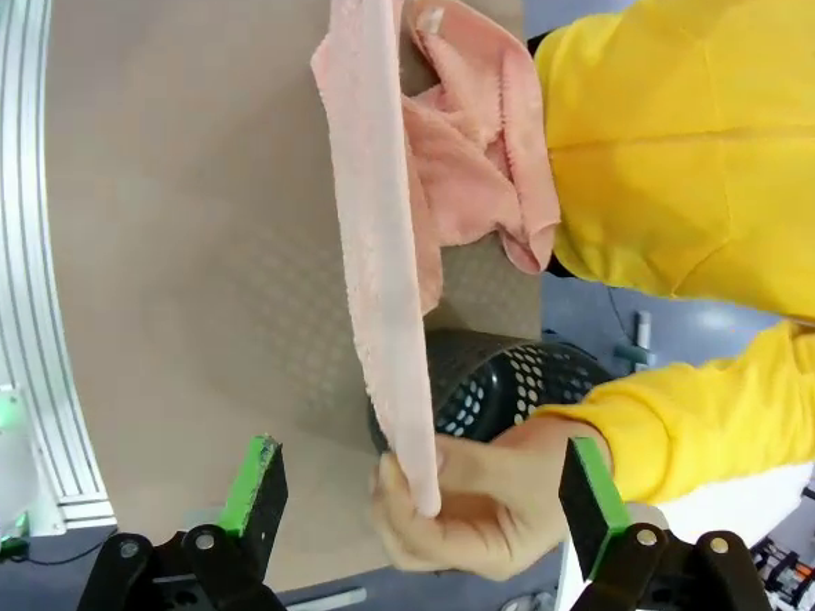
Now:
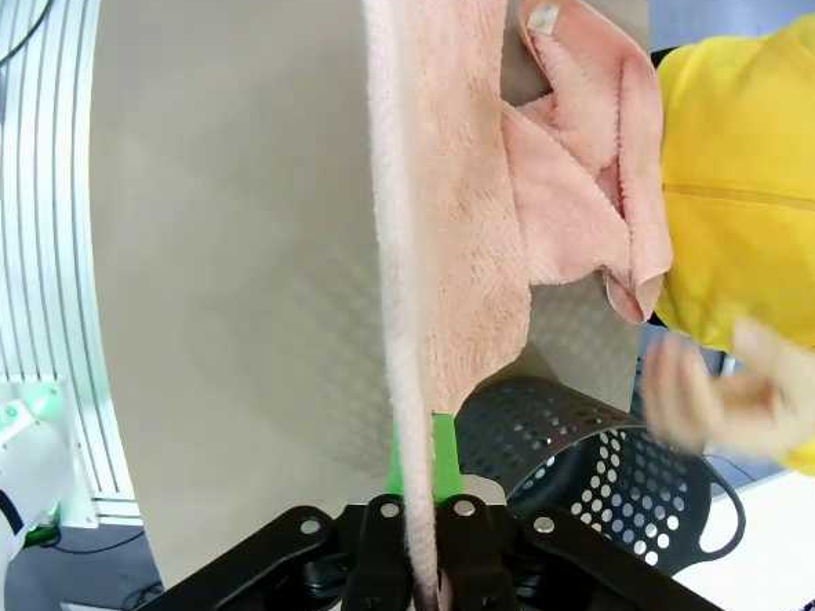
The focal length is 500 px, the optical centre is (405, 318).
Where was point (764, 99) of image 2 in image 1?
[626, 67]
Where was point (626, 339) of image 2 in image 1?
[529, 289]
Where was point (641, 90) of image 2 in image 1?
[520, 73]
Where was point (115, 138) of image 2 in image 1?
[67, 148]
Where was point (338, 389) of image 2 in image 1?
[278, 356]
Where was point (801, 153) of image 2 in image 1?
[660, 106]
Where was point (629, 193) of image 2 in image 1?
[515, 161]
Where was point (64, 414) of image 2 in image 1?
[24, 422]
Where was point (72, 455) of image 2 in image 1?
[35, 462]
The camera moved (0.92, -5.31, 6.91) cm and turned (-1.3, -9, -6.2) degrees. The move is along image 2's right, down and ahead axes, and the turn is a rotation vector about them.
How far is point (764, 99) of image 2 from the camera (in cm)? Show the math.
In image 1: (626, 67)
Lens distortion: too large to triangulate
Depth by eye ≈ 34.6 cm
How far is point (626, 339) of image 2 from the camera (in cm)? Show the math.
In image 1: (529, 289)
Lens distortion: too large to triangulate
Depth by eye ≈ 55.5 cm
